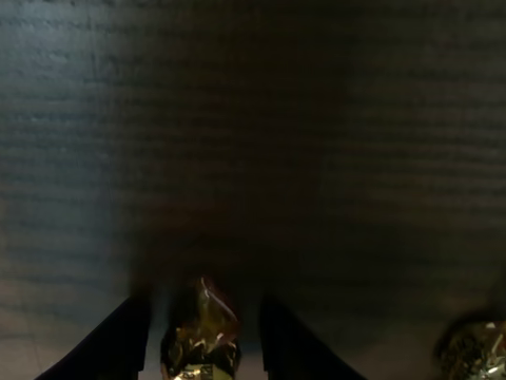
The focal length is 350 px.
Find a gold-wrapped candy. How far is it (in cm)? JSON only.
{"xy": [199, 348], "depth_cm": 8.2}
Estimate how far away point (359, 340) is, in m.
0.10
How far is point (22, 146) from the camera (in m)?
0.07
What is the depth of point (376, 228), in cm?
8.5
